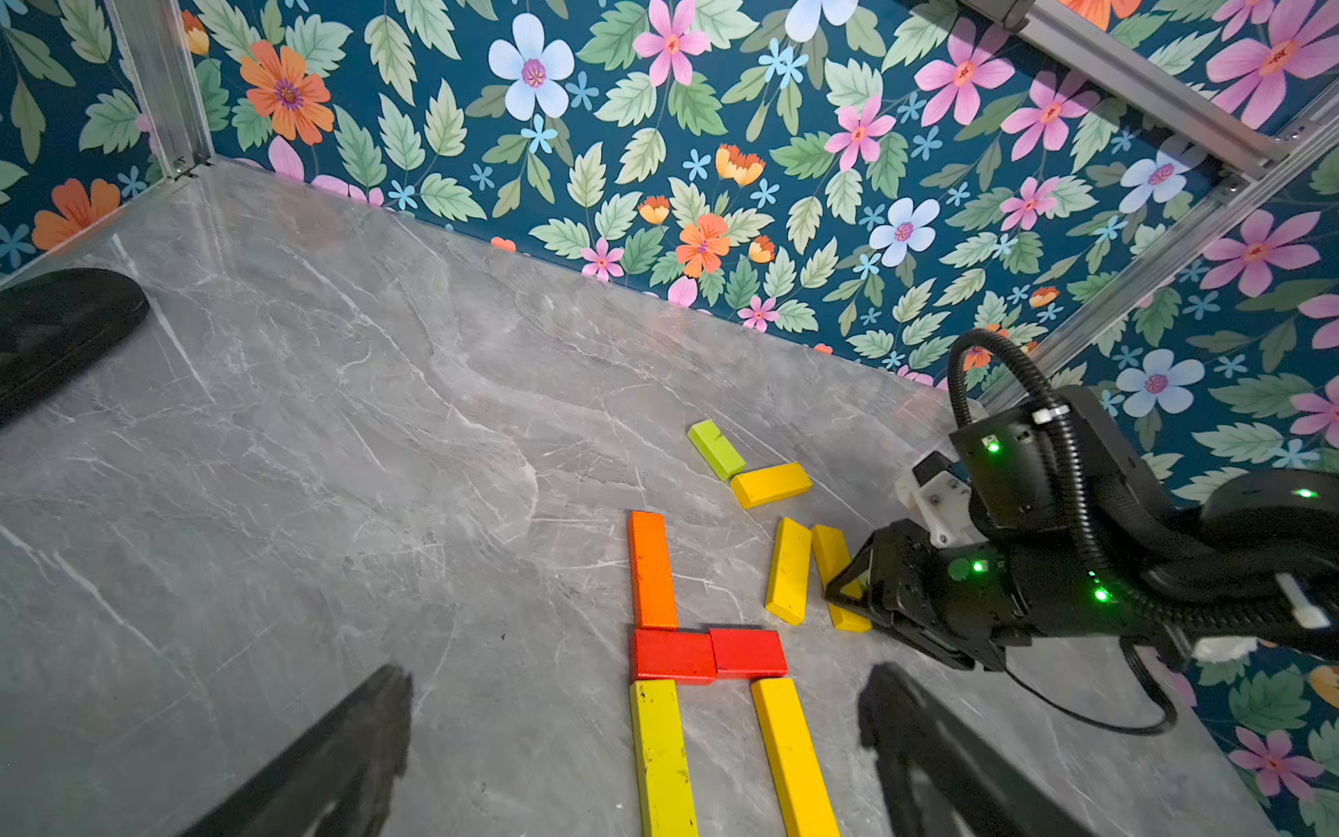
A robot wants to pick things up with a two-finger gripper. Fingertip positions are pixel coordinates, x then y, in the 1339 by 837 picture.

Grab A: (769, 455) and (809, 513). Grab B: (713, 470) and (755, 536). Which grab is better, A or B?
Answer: A

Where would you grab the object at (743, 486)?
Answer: [[758, 466], [784, 509]]

